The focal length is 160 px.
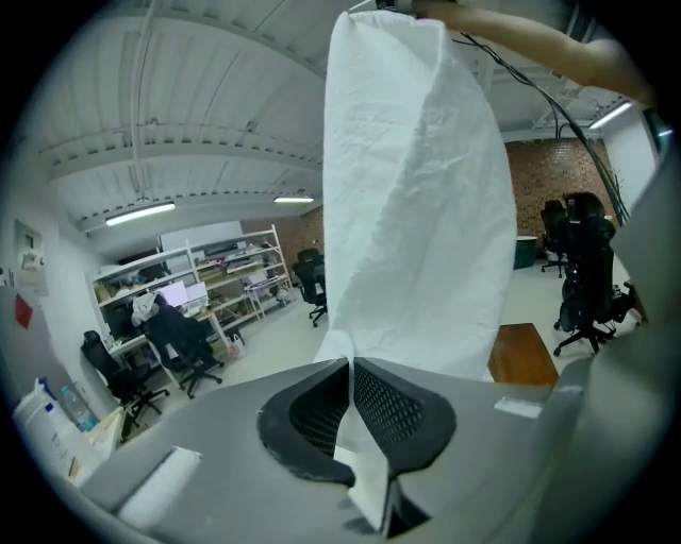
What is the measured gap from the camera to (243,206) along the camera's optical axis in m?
3.460

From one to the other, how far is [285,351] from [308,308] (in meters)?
1.349

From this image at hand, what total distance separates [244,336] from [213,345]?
1.833ft

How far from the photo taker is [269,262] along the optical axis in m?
3.773

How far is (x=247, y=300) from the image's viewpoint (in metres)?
3.046

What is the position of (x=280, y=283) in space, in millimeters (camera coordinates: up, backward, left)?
(-191, -3613, 1493)

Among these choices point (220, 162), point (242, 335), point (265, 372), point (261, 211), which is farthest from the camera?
point (261, 211)

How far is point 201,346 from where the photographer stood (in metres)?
1.290

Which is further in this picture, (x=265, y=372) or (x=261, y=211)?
(x=261, y=211)

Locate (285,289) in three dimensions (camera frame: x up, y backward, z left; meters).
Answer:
(-0.348, -3.709, 1.398)

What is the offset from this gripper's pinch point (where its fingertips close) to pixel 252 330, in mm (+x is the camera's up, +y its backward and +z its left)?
(-978, -2521, 1686)

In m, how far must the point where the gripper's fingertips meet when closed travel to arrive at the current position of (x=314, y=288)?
2.176

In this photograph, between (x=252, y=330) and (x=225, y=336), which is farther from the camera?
(x=252, y=330)

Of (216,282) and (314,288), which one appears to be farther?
(216,282)

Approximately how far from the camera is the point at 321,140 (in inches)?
86.33

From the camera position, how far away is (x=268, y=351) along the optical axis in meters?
1.919

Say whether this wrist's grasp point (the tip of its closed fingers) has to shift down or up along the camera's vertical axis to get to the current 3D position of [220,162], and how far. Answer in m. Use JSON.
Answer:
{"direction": "up", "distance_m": 1.813}

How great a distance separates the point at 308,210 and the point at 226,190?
2615mm

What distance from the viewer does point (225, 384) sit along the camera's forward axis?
52.59 inches

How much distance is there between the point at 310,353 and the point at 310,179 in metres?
3.755

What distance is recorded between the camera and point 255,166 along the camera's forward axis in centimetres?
232.3

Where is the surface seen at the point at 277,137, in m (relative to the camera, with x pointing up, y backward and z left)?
(2.005, -1.805, 0.971)

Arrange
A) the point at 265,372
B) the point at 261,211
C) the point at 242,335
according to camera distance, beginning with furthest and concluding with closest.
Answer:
the point at 261,211
the point at 242,335
the point at 265,372

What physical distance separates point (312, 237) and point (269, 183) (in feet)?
6.949

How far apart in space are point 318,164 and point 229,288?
333.1 centimetres

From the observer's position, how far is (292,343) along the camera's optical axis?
201.4cm
